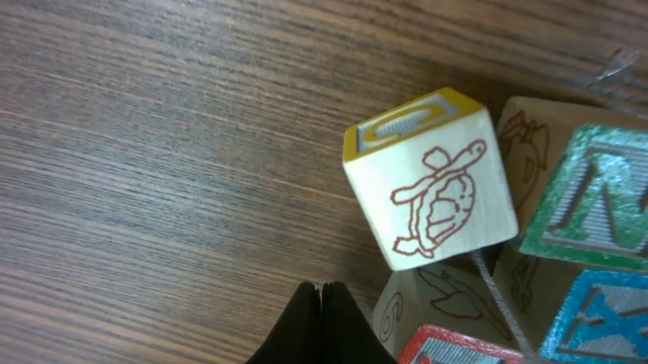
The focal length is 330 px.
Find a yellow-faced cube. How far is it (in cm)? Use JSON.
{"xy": [423, 168], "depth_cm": 6.6}
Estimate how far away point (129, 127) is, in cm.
10.1
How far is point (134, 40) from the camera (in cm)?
9.0
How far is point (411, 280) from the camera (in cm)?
10.0
